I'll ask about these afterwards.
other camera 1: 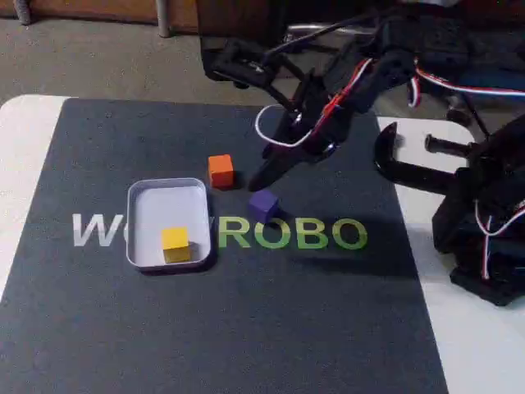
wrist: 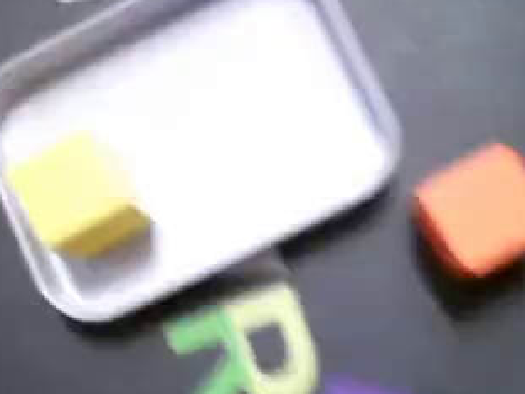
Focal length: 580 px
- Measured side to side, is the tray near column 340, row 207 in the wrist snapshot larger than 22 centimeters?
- nope
